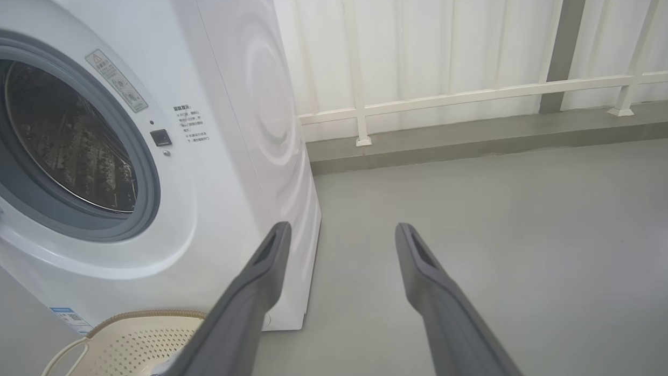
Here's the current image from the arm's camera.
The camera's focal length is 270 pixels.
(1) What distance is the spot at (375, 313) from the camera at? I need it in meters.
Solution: around 0.588 m
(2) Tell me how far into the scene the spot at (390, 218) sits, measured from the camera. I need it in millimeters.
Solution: around 892 mm
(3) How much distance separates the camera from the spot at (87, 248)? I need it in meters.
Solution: around 0.484 m
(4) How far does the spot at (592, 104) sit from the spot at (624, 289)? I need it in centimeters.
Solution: around 114.9 cm
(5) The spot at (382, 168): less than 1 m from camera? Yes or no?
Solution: no
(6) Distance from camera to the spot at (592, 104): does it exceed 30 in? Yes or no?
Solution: yes
